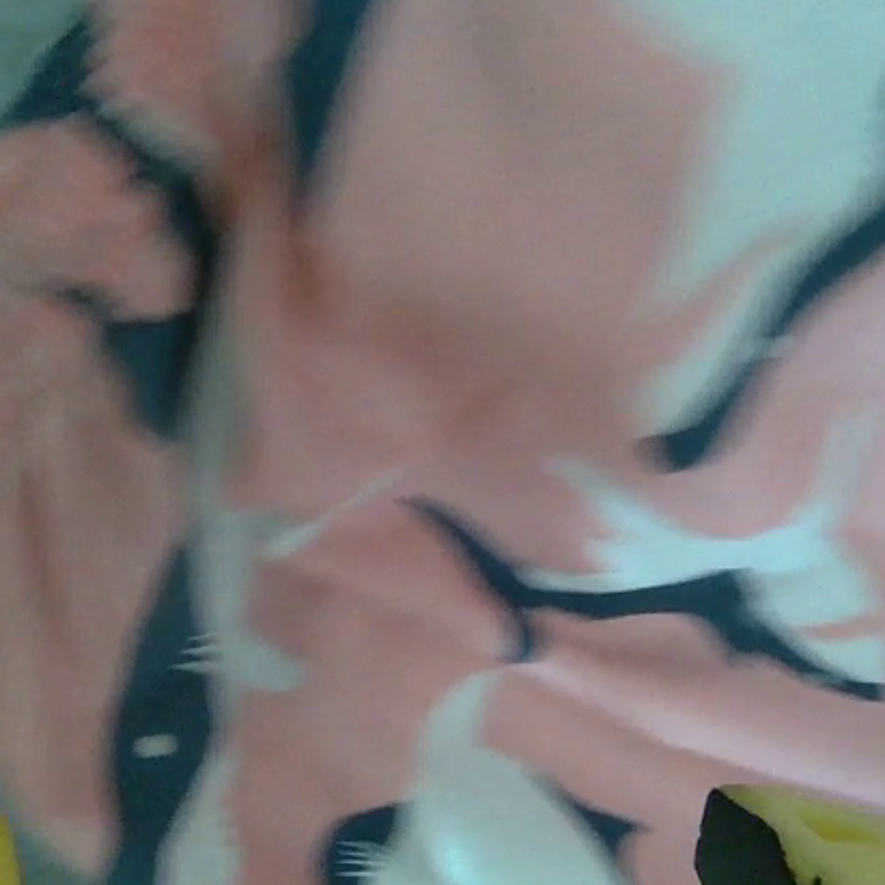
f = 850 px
Input: State whether the shark-print cloth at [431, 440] appears left or right of the gripper.
Output: right
Input: Is the shark-print cloth beyond where the jaws end up after a 160 mm advance along their pointing direction? True or false?
Output: false
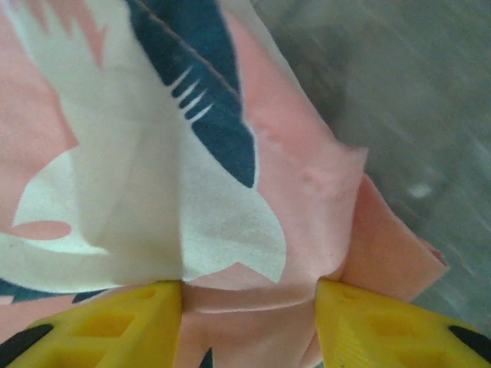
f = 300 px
Input: State whether the navy fabric at [182, 36] appears left or right of the gripper.
Output: left
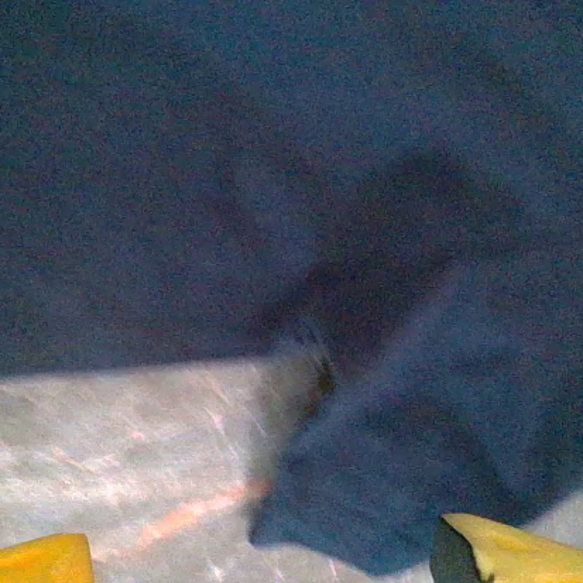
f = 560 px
Input: State whether the navy cloth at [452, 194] appears left or right of the gripper.
Output: right
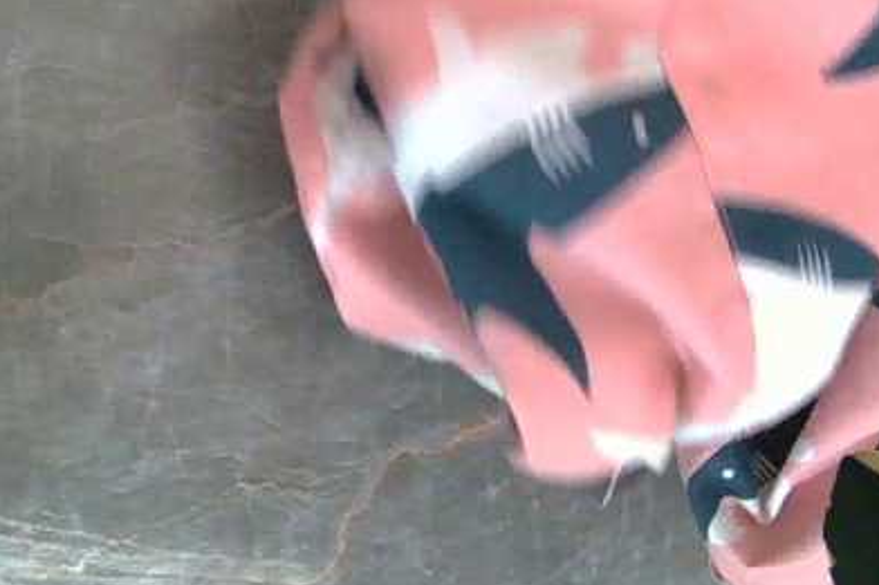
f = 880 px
Input: State whether the shark-print cloth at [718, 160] appears left or right of the gripper.
Output: right
